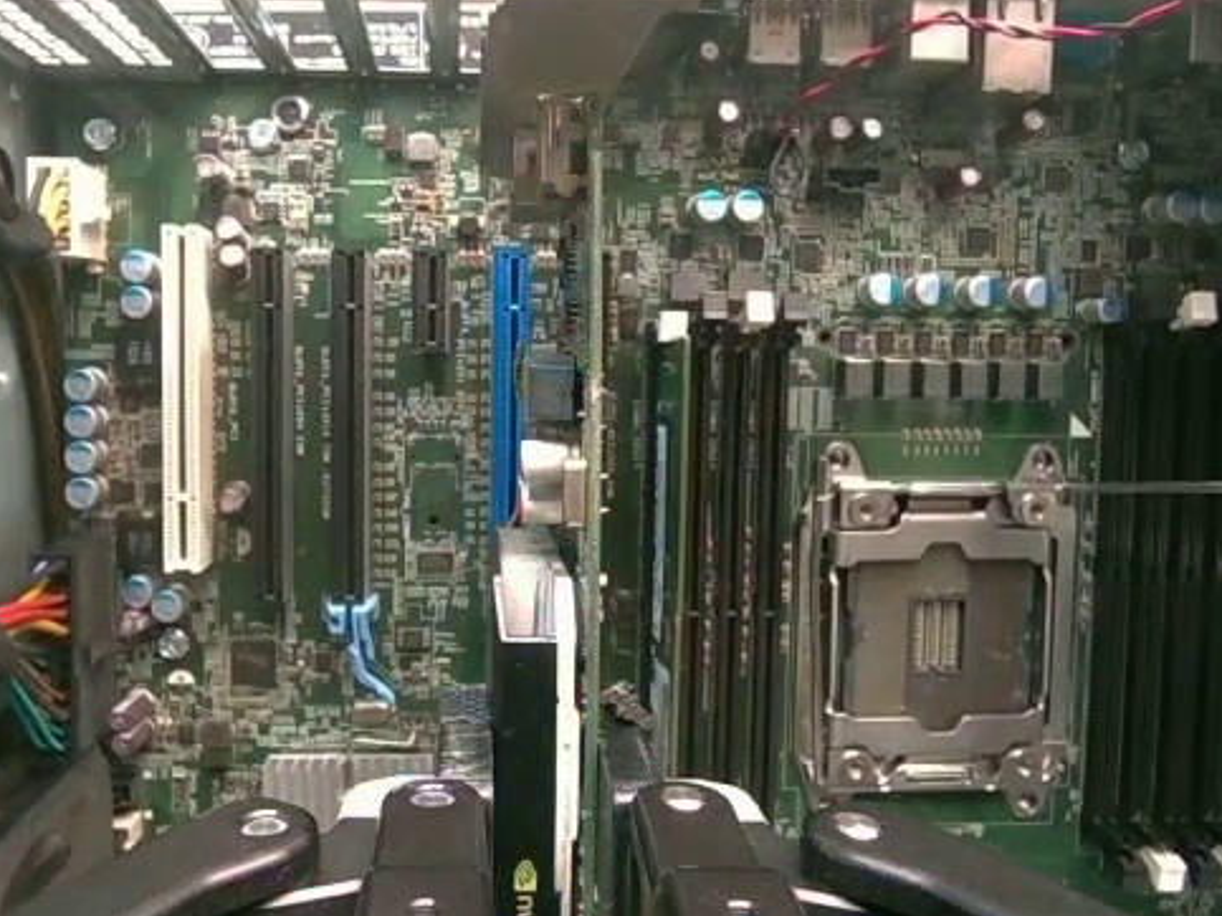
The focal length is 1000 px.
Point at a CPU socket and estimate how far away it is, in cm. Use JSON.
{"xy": [937, 583], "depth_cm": 26.4}
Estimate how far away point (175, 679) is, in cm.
26.1
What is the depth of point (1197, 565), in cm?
26.6
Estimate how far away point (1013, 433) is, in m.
0.265
